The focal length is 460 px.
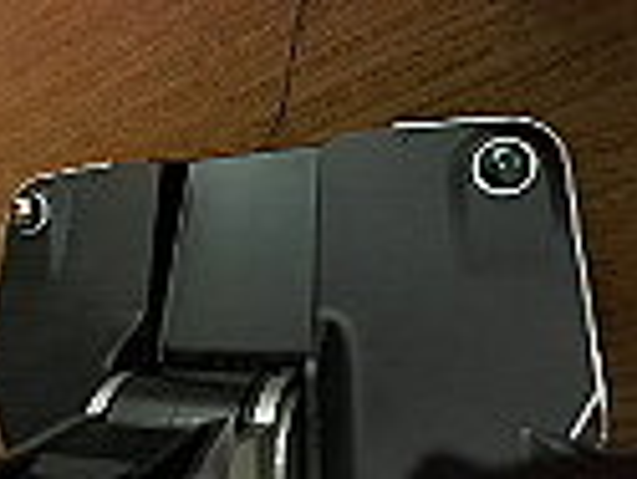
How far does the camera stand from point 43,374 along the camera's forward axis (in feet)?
1.635

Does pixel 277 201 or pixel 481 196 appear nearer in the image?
pixel 481 196

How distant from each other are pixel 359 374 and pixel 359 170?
0.633 feet

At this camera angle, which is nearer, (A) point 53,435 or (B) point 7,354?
(A) point 53,435

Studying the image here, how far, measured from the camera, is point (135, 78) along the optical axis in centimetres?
86.7

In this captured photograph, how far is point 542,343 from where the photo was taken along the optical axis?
39.6 centimetres

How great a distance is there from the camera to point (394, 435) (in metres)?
0.399

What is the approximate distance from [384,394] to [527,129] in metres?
0.269

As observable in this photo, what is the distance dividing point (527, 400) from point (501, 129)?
0.785 ft

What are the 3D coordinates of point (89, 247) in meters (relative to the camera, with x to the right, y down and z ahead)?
(-0.263, 0.009, 0.524)

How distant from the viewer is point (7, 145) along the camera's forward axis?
37.22 inches

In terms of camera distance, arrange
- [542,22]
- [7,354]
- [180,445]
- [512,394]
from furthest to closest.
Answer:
[542,22], [7,354], [512,394], [180,445]

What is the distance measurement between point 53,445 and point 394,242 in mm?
313

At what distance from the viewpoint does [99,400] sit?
0.398 m

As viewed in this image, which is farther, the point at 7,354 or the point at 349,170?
the point at 7,354

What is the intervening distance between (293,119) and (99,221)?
36.6cm

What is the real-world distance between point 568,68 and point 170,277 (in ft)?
2.007

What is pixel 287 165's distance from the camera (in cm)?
51.1

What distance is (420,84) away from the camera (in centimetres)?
70.9

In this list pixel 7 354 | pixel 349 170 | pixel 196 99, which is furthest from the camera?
pixel 196 99

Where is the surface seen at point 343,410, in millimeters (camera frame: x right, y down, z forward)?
(22, 148, 400)

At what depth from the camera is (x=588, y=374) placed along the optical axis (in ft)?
1.259

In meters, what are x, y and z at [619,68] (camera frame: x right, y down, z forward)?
(0.416, -0.237, 0.644)
